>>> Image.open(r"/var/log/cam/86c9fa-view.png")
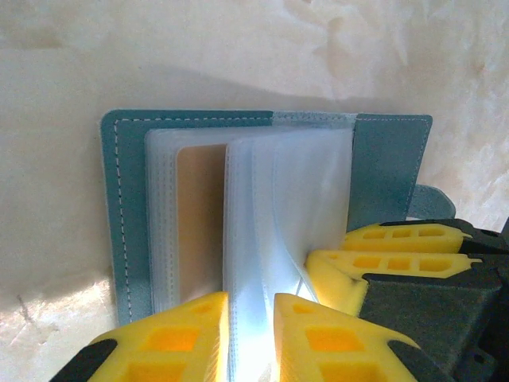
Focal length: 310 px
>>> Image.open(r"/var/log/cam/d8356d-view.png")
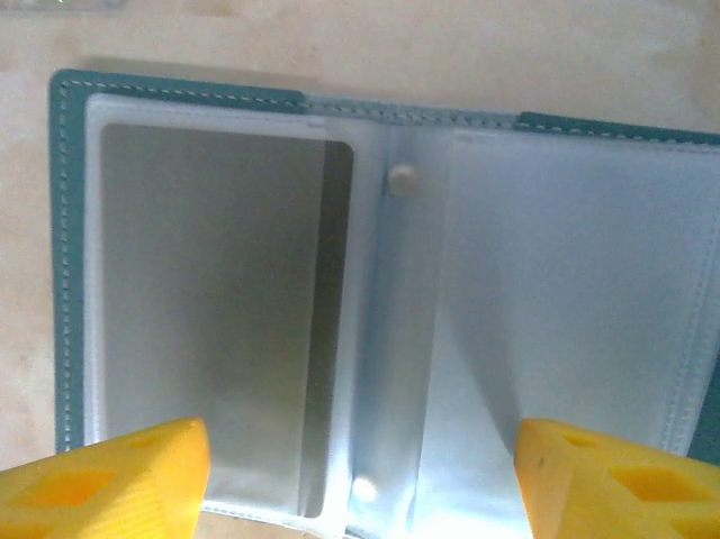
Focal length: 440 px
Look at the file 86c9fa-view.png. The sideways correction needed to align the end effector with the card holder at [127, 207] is 1.5 inches to the left.
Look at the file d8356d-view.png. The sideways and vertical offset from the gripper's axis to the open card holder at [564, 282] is 1.5 inches to the right and 1.3 inches up.
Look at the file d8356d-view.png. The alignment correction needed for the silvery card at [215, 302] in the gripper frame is 1.3 inches to the left and 1.0 inches up.
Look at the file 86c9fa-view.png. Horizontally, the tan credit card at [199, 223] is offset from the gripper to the left.
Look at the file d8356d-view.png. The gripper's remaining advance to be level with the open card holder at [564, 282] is 0.3 inches.
